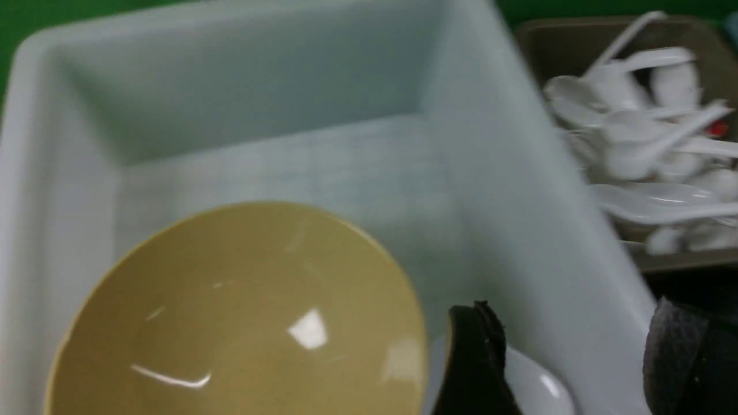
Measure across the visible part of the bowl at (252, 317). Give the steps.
Actual span ≈ 21.0 cm
Edges: (82, 308), (420, 308)
Span in pixels = 420 − 82 = 338 px
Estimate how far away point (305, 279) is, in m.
0.40
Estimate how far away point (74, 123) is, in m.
0.42
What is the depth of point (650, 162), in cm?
51.4
